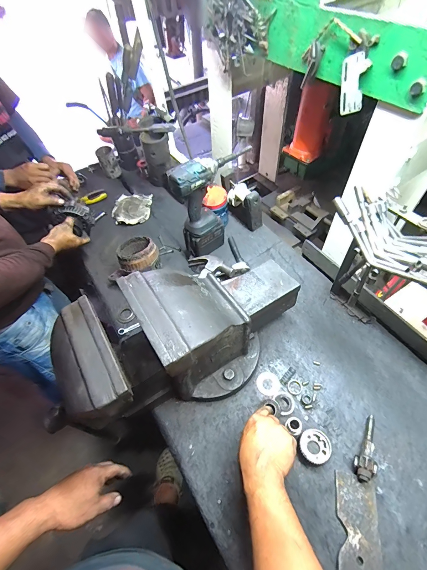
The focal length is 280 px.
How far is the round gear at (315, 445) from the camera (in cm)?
56.4
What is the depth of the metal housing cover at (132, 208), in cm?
105.1
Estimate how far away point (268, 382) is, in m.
0.652
